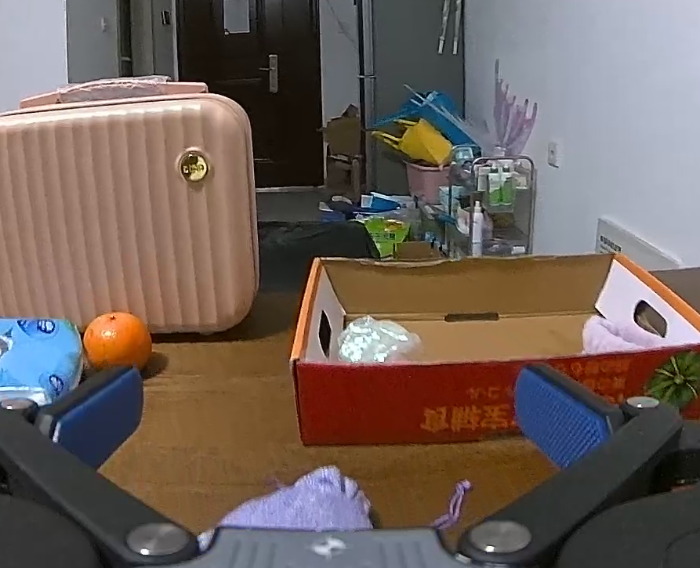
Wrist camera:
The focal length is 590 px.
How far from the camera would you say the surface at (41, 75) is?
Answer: 2374 mm from the camera.
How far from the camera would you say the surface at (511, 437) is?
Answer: 417 mm from the camera.
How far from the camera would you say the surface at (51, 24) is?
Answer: 2292 mm from the camera.
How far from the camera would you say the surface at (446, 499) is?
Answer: 360 mm from the camera.
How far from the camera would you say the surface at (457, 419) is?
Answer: 406 mm from the camera.
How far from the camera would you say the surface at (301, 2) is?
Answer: 4377 mm from the camera.
